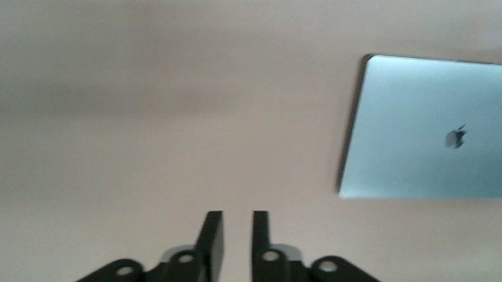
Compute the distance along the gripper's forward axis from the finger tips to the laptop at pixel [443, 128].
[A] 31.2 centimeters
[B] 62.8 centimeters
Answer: A
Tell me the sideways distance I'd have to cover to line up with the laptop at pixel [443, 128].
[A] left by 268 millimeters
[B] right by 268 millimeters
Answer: B
